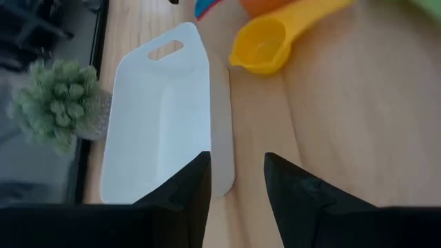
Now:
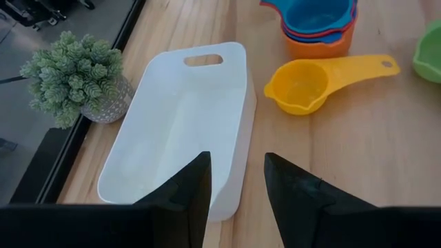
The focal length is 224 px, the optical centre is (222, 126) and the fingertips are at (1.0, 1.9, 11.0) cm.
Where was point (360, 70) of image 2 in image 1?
[313, 9]
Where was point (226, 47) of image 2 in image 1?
[180, 30]
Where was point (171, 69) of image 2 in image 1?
[139, 67]
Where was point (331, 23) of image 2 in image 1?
out of view
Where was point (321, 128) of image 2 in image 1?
[294, 81]
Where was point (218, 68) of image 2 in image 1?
[180, 53]
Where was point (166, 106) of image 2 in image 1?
[148, 105]
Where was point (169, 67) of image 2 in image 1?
[137, 66]
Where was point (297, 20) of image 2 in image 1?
out of view
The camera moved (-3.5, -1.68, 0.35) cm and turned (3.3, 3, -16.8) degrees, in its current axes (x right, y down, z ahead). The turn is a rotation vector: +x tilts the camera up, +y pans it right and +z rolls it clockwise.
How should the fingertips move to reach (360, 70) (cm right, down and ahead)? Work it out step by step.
Same point in image 1: (313, 9)
Lens distortion: small
Without the rotation = (313, 9) rotated by (-3.3, -3, 16.8) degrees = (324, 55)
Parallax in x = 324 - 360 = -36 px
Pixels from centre = 324 - 222 = 102 px
Depth = (focal length * move right - pixels from centre * move ahead) / parallax = (224 * (-3.5) - 102 * 0.35) / (-36) = (-784 - 35.7) / (-36) = -819.7 / (-36) = 22.8 cm
Right of the camera ~ 14.2 cm
Down from the camera ~ -5.7 cm
From the fingertips = (right, down, depth) - fingertips = (14.2, -5.7, 22.8) - (1.0, 1.9, 11.0) = (13.2, -7.6, 11.8) cm
Between the fingers? no
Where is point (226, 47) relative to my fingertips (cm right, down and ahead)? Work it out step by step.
Same point in image 1: (180, 30)
Lens distortion: small
Without the rotation = (180, 30) rotated by (-3.3, -3, 16.8) degrees = (196, 35)
Parallax in x = 196 - 226 = -30 px
Pixels from centre = 196 - 222 = -26 px
Depth = (focal length * move right - pixels from centre * move ahead) / parallax = (224 * (-3.5) - (-26) * 0.35) / (-30) = (-784 - (-9.1)) / (-30) = -774.9 / (-30) = 25.8 cm
Right of the camera = (x - centre x) * depth / focal length = (226 - 222) * 25.8 / 224 = 0.5 cm
Down from the camera = (y - centre y) * depth / focal length = (47 - 126) * 25.8 / 224 = -9.1 cm
From the fingertips = (right, down, depth) - fingertips = (0.5, -9.1, 25.8) - (1.0, 1.9, 11.0) = (-0.5, -11.0, 14.8) cm
Between the fingers? no
